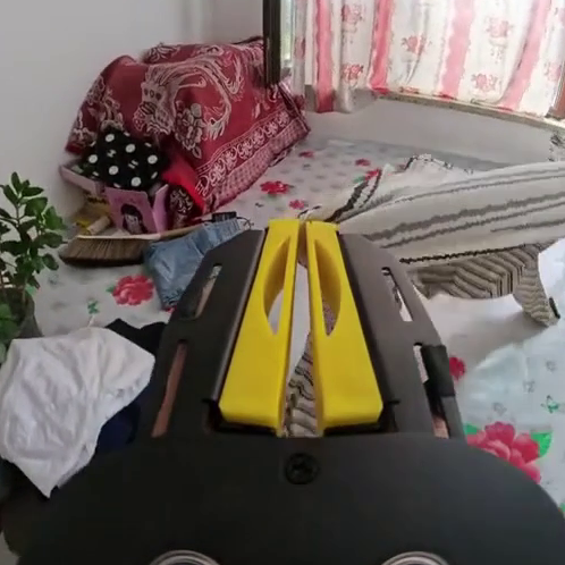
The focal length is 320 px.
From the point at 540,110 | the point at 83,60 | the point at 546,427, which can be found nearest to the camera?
the point at 546,427

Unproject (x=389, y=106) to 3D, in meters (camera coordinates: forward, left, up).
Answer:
(1.520, -0.596, 0.966)

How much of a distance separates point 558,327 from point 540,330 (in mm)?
83

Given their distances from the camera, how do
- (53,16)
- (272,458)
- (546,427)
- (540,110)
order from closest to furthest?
(272,458) < (546,427) < (53,16) < (540,110)

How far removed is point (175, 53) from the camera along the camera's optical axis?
1.118 m

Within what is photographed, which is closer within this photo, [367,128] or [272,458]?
[272,458]

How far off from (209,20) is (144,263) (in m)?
1.564

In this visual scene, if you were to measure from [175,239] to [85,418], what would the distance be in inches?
26.36

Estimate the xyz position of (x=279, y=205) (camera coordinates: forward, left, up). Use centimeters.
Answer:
(132.0, 1.4, 32.2)

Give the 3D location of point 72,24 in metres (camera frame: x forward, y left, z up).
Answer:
(0.824, 0.877, 0.954)

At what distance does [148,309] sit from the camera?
914 mm

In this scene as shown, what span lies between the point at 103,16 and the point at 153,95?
1.680 feet

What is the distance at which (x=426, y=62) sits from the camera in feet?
4.205

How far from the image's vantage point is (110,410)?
0.529 meters

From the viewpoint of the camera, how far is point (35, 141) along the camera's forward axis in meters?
0.940

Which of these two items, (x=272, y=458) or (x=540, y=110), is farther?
(x=540, y=110)

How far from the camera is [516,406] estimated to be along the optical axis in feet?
2.097

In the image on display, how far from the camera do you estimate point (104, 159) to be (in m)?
1.044

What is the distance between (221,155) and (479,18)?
4.757 feet

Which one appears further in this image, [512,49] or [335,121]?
[335,121]

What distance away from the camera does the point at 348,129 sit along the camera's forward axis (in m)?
1.710

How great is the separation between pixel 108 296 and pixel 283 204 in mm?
773

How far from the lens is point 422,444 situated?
5.4 centimetres
